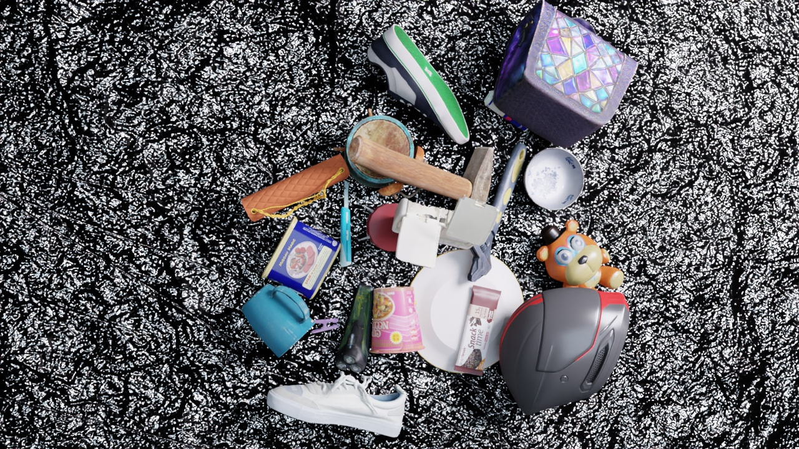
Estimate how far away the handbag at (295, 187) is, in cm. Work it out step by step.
Edges: (245, 211), (346, 164)
True size ≈ 18.4 cm
Apparent size = √((346 − 245)² + (211 − 164)²) = 111 px
Focal length ≈ 570 px
Depth = focal length × true size / apparent size = 570 × 18.4 / 111 = 94.5 cm
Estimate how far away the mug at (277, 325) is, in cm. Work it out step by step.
Edges: (257, 291), (300, 339)
True size ≈ 10.6 cm
Apparent size = √((300 − 257)² + (339 − 291)²) = 64 px
Depth = focal length × true size / apparent size = 570 × 10.6 / 64 = 94.4 cm
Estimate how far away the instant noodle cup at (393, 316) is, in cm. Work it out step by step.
Edges: (396, 286), (396, 353)
True size ≈ 11.6 cm
Apparent size = 353 − 286 = 67 px
Depth = focal length × true size / apparent size = 570 × 11.6 / 67 = 98.7 cm
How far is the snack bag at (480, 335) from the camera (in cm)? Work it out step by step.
Edges: (486, 287), (468, 373)
True size ≈ 15.9 cm
Apparent size = √((486 − 468)² + (373 − 287)²) = 88 px
Depth = focal length × true size / apparent size = 570 × 15.9 / 88 = 103.0 cm
